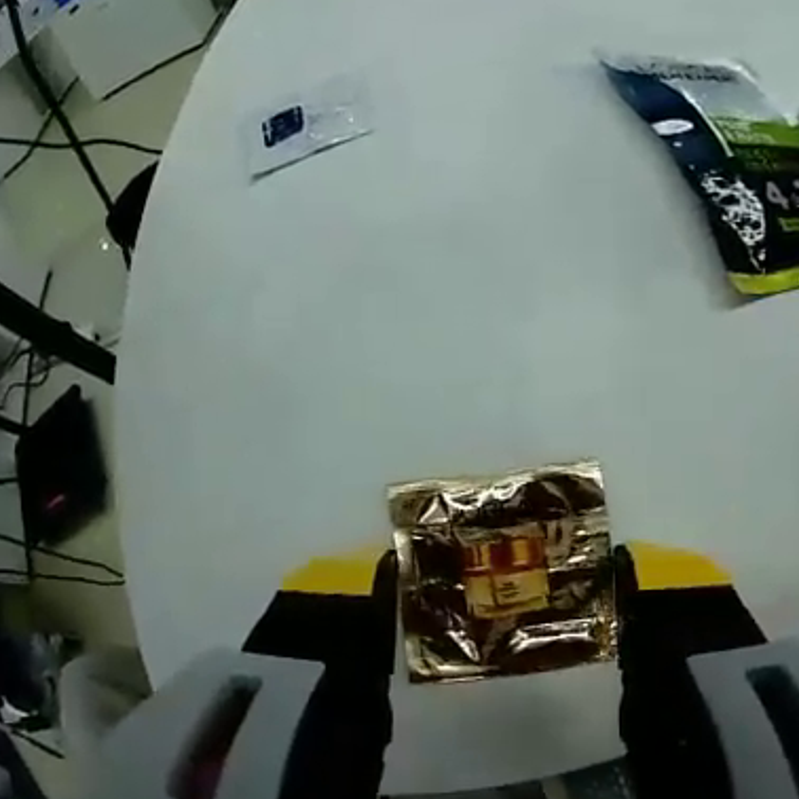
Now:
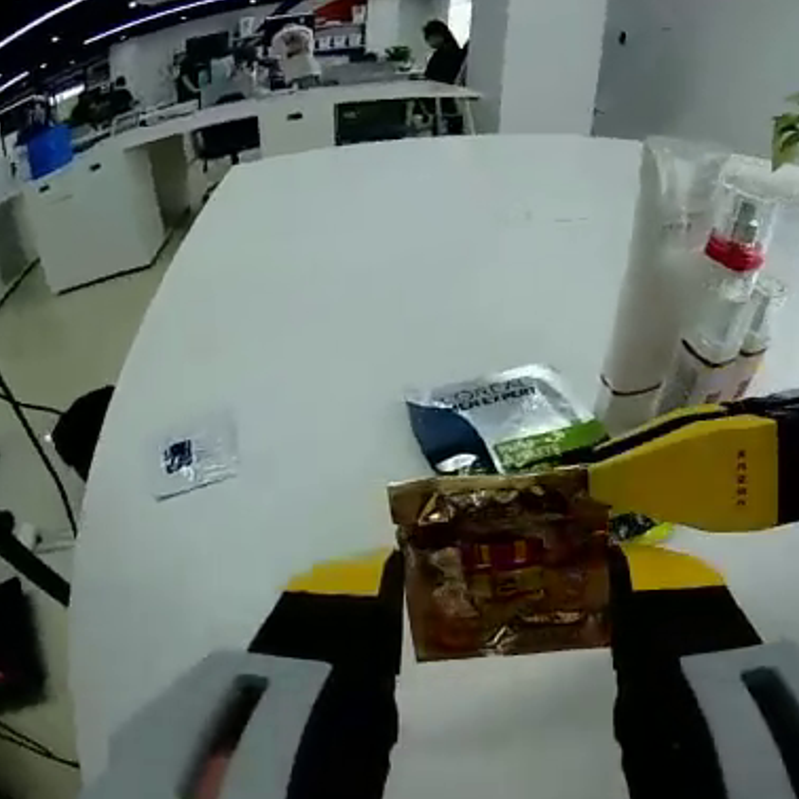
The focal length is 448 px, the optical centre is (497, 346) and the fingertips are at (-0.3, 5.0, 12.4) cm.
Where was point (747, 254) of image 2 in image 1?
out of view
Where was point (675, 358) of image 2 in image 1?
out of view
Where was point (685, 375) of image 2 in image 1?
out of view
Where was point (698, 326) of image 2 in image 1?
out of view
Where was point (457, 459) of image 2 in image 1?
[671, 124]
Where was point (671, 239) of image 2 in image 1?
out of view
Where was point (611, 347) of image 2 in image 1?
out of view
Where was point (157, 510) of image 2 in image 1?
[251, 193]
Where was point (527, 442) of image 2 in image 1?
[742, 124]
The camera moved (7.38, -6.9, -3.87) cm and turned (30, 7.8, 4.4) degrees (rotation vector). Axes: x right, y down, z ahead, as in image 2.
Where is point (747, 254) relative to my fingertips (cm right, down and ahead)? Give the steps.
Same point in image 1: out of view, so can't triangulate
Depth ≈ 22.8 cm
Right of the camera ≈ 14.5 cm
Down from the camera ≈ -5.4 cm
From the fingertips = (right, down, depth) − fingertips = (14.5, -5.4, 22.8) − (-0.3, 5.0, 12.4) = (14.8, -10.4, 10.4) cm
Would closing now pinch that exact spot? no
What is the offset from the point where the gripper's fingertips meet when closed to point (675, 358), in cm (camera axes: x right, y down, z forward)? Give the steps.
Same point in image 1: out of view, so can't triangulate
Depth ≈ 23.8 cm
Right of the camera ≈ 10.0 cm
Down from the camera ≈ 0.7 cm
From the fingertips = (right, down, depth) − fingertips = (10.0, 0.7, 23.8) − (-0.3, 5.0, 12.4) = (10.3, -4.3, 11.4) cm
Would closing now pinch that exact spot? no
